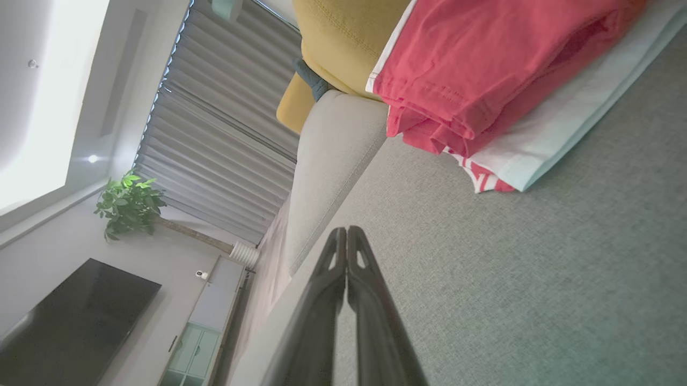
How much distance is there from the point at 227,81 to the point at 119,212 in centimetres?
202.8

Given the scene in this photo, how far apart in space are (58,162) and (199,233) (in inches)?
63.05

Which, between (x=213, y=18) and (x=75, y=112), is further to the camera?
(x=213, y=18)

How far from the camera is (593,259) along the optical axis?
12.1 centimetres

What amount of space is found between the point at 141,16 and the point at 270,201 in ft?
8.648

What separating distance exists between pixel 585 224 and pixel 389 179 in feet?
0.692

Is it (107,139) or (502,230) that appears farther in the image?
(107,139)

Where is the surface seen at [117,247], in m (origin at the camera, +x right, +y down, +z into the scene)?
(-2.490, 0.367, 2.835)

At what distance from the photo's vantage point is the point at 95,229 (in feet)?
9.356

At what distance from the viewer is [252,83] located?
3414 mm

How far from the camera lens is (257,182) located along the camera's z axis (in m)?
3.946

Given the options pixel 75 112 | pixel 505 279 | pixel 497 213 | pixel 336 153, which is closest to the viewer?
pixel 505 279

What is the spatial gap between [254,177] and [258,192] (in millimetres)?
231

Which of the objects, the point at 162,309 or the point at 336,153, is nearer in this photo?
the point at 336,153

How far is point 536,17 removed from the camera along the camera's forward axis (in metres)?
0.143

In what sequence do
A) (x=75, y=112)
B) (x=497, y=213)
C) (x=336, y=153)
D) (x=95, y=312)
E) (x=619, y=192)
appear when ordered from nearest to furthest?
(x=619, y=192) < (x=497, y=213) < (x=336, y=153) < (x=95, y=312) < (x=75, y=112)

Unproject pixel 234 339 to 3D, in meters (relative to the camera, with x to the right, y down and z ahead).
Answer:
(-1.063, 1.222, 2.555)

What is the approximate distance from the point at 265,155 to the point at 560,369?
157.11 inches

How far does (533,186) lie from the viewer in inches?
6.25

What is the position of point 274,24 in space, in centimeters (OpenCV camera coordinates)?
(-84.5, -232.0, 317.2)

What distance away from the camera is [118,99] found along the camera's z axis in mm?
3099

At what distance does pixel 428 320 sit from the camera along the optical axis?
183 millimetres

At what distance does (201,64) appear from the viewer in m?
3.252
